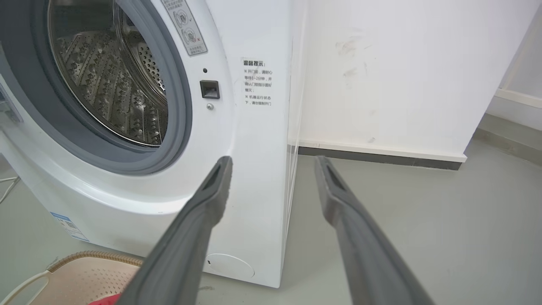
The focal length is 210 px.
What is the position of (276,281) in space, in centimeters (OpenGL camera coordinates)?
(1.4, -29.5, -46.4)

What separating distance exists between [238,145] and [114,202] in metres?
0.332

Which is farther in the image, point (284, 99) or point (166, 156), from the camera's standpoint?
point (166, 156)

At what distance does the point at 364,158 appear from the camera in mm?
898

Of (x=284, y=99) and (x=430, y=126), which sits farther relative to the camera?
(x=430, y=126)

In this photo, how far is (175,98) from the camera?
26.5cm

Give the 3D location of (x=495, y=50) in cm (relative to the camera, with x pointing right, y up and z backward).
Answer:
(70.7, 31.3, -61.1)

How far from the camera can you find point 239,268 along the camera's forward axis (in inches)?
17.95

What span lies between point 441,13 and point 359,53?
0.810 feet

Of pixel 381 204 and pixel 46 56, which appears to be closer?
pixel 46 56

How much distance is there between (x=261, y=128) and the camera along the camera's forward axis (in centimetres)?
24.9

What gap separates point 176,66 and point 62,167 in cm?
37.9

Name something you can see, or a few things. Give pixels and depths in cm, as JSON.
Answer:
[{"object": "white wall", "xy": [402, 72], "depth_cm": 70.0}]

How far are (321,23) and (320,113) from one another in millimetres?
313

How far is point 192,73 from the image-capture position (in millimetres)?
249

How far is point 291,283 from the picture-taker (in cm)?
51.0

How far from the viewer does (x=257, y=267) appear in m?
0.442

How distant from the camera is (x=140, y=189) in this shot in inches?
15.64
